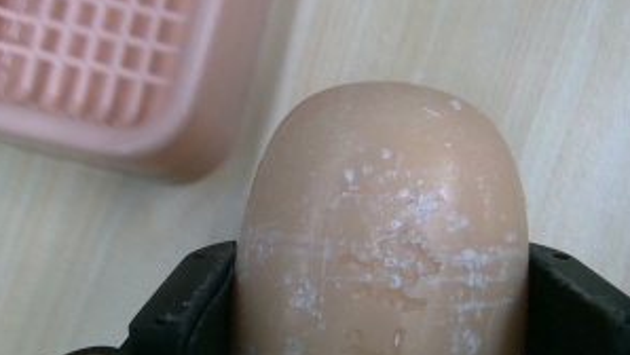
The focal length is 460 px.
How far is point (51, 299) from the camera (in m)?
0.150
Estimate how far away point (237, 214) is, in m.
0.147
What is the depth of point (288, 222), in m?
0.075
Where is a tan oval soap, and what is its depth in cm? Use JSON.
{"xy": [381, 271], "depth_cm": 7.2}
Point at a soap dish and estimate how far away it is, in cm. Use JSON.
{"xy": [102, 75], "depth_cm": 13.0}
